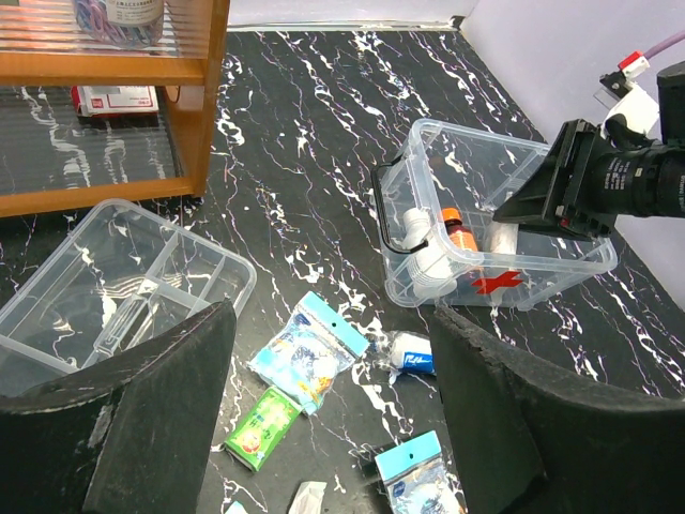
Quick one: depth of the spot at pixel (60, 124)?
A: 727 millimetres
B: 246 millimetres
C: 423 millimetres
C: 423 millimetres
Quick check: how far is the spot at pixel (60, 124) from the spot at pixel (102, 427)?
A: 154 millimetres
B: 267 millimetres
C: 89 millimetres
D: 461 millimetres
D: 461 millimetres
Distance of the spot at pixel (102, 427) from the lens?
A: 660 millimetres
B: 143 millimetres
C: 308 millimetres
D: 67 millimetres
D: 67 millimetres
Measure how far the spot at pixel (149, 79) and the spot at pixel (538, 301) are from each other.
A: 214 millimetres
B: 457 millimetres
B: 457 millimetres
I need to know which of the spot at pixel (149, 79) and the spot at pixel (538, 301) is farther from the camera.
A: the spot at pixel (149, 79)
B: the spot at pixel (538, 301)
B: the spot at pixel (538, 301)
Along the viewing direction, how far away is the spot at pixel (343, 140)?
A: 284 millimetres
B: 552 millimetres
C: 146 millimetres
D: 1075 millimetres
B: 552 millimetres
camera to the spot at pixel (232, 363) distance pls
A: 369 millimetres
B: 1064 millimetres
C: 747 millimetres
D: 525 millimetres
A: 369 millimetres
